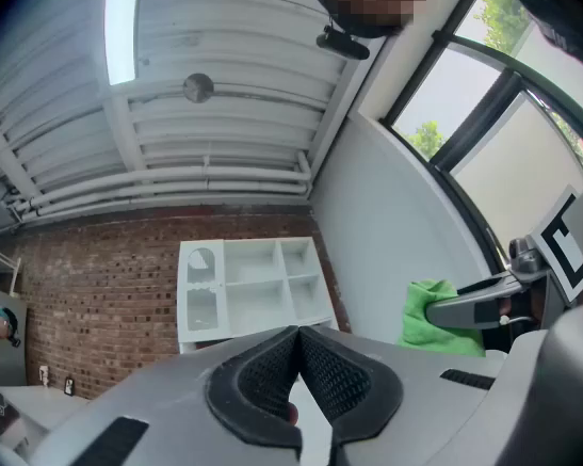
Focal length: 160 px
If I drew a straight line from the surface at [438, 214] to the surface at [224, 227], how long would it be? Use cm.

~168.7 cm

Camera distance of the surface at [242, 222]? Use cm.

~162.1 cm

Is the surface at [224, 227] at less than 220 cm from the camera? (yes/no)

yes

